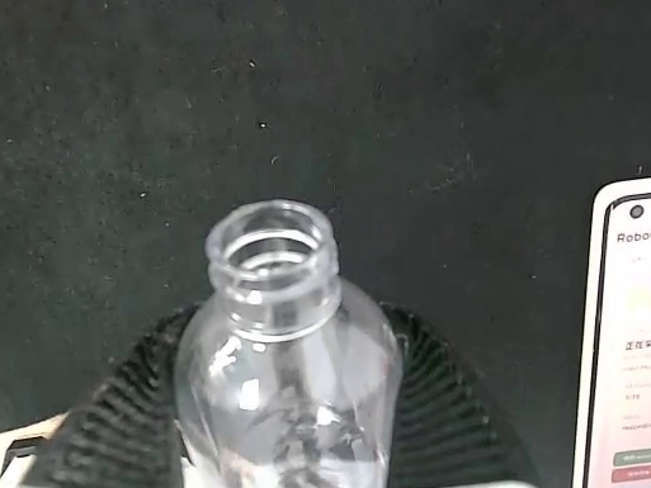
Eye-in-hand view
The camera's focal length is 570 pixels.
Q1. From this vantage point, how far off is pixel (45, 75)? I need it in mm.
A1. 190 mm

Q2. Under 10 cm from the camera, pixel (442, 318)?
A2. no

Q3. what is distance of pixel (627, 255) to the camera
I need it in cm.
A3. 21.7 cm

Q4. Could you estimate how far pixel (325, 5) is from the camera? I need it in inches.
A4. 7.4 in

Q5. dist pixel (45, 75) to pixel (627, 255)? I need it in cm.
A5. 21.5 cm

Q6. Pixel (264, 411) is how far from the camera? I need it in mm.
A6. 105 mm

